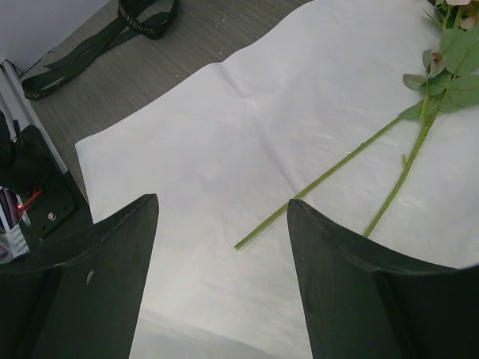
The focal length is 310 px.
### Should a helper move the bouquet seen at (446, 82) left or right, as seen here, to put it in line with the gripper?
left

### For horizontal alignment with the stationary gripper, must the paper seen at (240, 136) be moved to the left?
yes

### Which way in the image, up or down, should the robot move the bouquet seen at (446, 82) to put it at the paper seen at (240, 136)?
down

